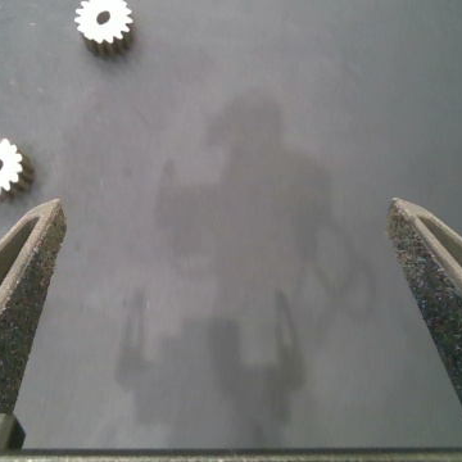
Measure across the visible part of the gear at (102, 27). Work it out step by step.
Real size: about 4.3 cm
Endpoints: (77, 27), (131, 27)
Size in the image = 131 - 77 = 54 px
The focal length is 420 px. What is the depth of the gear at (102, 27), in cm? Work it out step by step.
Distance = focal length * real size / size in the image = 420 * 4.3 / 54 = 33.4 cm
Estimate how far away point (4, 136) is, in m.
0.334
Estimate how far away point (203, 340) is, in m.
0.301
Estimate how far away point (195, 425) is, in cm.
29.0
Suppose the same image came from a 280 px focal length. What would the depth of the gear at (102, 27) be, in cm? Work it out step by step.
Distance = focal length * real size / size in the image = 280 * 4.3 / 54 = 22.3 cm
